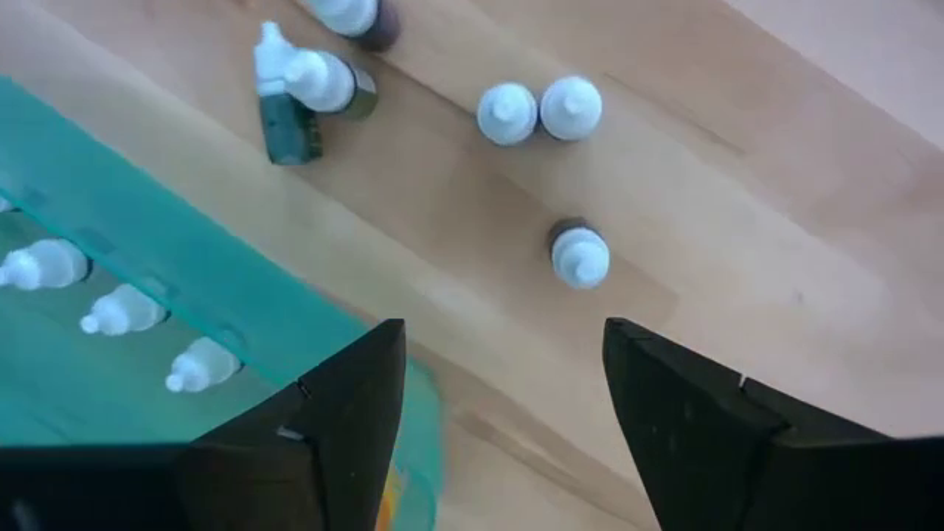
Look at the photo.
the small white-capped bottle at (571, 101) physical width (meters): 0.017
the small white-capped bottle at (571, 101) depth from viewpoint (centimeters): 12.9
